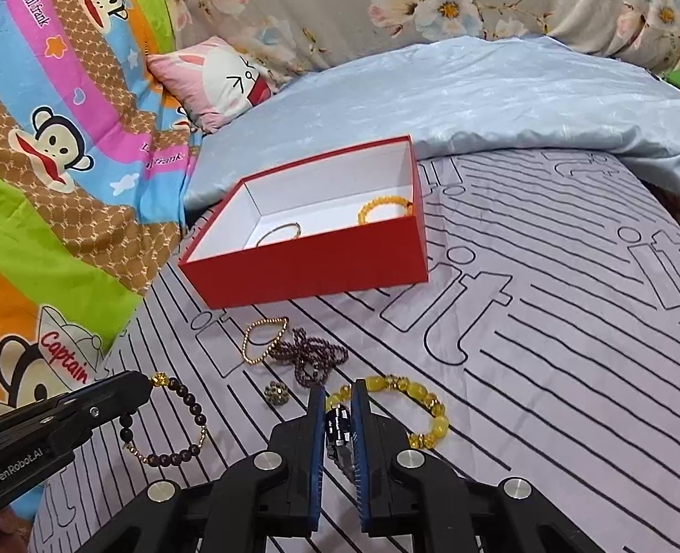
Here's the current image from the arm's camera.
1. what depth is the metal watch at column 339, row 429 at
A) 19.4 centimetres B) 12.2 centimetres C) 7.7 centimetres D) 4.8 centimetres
B
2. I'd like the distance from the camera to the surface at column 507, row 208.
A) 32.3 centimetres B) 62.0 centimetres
A
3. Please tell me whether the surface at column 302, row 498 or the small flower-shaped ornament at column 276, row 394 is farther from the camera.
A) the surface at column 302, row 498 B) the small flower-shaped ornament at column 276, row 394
B
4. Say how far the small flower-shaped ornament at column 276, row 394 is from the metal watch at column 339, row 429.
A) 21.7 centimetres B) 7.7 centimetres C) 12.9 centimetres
C
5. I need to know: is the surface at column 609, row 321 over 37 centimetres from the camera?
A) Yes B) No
B
